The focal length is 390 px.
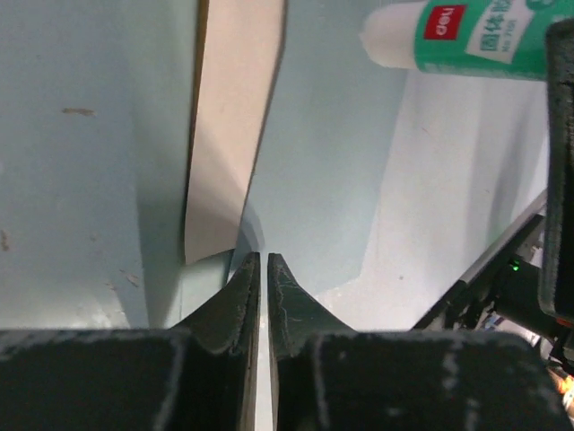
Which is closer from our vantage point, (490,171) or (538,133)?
(490,171)

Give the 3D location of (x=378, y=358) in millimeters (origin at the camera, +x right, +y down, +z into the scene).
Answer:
(8, 12, 33)

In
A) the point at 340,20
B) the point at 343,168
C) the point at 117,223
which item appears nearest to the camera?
the point at 117,223

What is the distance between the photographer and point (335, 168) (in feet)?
0.57

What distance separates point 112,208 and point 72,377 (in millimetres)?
87

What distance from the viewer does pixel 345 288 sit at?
220 millimetres

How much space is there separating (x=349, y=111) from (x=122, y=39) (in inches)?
3.90

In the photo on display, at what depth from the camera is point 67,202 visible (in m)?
0.10

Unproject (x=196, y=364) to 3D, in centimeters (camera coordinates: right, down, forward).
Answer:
(-1.0, 1.6, 4.1)

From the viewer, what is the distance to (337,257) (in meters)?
0.20

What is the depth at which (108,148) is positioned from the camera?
10.3 centimetres

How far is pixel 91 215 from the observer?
107 millimetres

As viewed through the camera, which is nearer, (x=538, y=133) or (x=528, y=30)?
(x=528, y=30)

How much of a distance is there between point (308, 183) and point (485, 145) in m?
0.18

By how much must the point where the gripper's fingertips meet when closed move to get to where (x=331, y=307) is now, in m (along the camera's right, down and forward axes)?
(0.034, 0.032, 0.068)

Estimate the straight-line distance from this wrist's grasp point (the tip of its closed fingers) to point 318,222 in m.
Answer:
0.04

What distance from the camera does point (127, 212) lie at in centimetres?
11.4

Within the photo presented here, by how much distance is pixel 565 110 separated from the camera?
0.09m

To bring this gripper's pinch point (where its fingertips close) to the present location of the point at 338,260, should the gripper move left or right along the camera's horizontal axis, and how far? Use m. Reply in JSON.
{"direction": "right", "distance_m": 0.036}

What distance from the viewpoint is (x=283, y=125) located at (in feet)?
0.47

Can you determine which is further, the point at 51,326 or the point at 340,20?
the point at 340,20

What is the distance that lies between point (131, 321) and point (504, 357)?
12.1cm

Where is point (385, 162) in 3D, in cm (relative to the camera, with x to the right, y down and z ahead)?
(5.0, -2.7, 20.1)

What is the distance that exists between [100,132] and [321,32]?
3.42 inches

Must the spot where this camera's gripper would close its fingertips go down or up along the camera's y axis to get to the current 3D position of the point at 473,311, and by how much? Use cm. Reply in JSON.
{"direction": "down", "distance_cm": 7.3}

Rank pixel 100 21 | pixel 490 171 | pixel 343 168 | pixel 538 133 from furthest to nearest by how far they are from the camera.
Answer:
1. pixel 538 133
2. pixel 490 171
3. pixel 343 168
4. pixel 100 21

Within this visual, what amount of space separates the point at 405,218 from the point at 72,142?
193 mm
